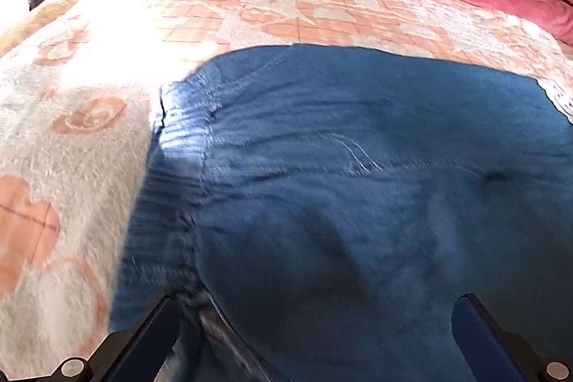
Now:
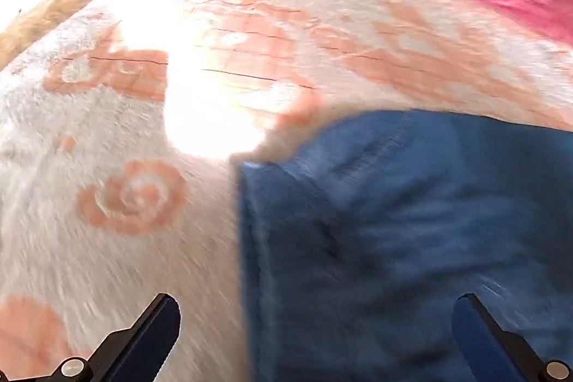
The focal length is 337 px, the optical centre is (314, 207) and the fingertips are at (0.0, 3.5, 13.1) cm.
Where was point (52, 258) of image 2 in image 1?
[30, 152]
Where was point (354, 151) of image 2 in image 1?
[241, 68]
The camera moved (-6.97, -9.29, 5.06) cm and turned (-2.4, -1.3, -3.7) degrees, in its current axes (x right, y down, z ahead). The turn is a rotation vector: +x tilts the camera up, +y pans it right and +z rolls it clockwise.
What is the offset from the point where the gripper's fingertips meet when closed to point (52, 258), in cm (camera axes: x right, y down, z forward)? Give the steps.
In image 1: (30, 152)
Lens distortion: too large to triangulate
Depth ≈ 14.4 cm
Right of the camera ≈ -14.6 cm
Down from the camera ≈ 2.8 cm
From the fingertips = (right, down, depth) - fingertips = (-14.6, 2.8, 14.4) - (0.0, 3.5, 13.1) = (-14.6, -0.7, 1.3) cm
If I closed now, would that point be between the fingertips? no
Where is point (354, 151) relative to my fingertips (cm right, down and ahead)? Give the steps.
In image 1: (241, 68)
Lens distortion: too large to triangulate
Depth ≈ 19.6 cm
Right of the camera = (x - centre x) · depth / focal length = (354 - 314) · 19.6 / 337 = 2.3 cm
Down from the camera = (y - centre y) · depth / focal length = (151 - 207) · 19.6 / 337 = -3.3 cm
From the fingertips = (right, down, depth) - fingertips = (2.3, -3.3, 19.6) - (0.0, 3.5, 13.1) = (2.3, -6.8, 6.5) cm
If I closed now, would that point be between the fingertips? no
